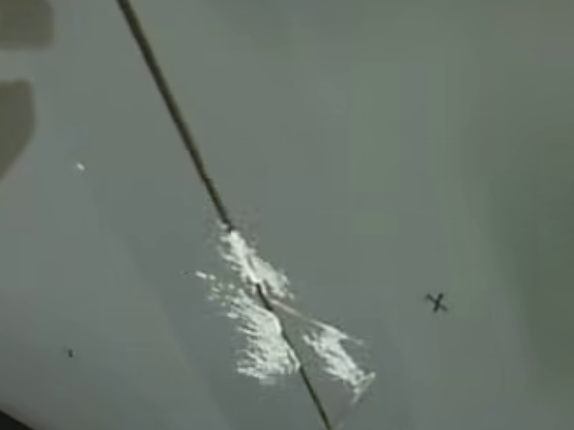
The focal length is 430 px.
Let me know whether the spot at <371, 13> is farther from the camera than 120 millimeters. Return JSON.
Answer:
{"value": false}
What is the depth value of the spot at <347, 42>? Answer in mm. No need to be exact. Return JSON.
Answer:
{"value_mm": 94}
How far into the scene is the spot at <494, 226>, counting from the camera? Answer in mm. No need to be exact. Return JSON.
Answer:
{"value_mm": 107}
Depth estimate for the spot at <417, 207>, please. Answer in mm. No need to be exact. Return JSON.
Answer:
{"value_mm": 114}
